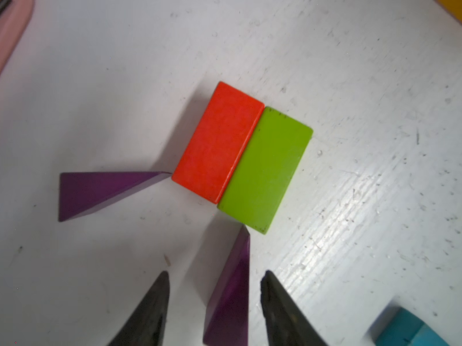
To point the jaws dead-on at the purple wooden wedge located at (x=90, y=190), how much should they move horizontally and vertically in the gripper's frame?
Left by 70 millimeters; up by 29 millimeters.
How far from the camera would you say the purple wooden wedge located at (x=90, y=190) is?
109 millimeters.
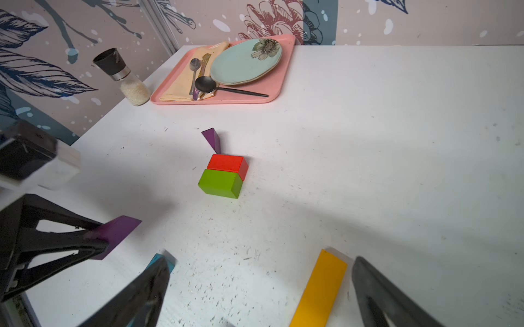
To point the jaws dead-on at the yellow bar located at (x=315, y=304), how much should they move horizontally and vertically in the gripper's frame?
Right by 55 millimeters; down by 119 millimeters.
How far from the camera would you say the yellow bar is?
188 millimeters.
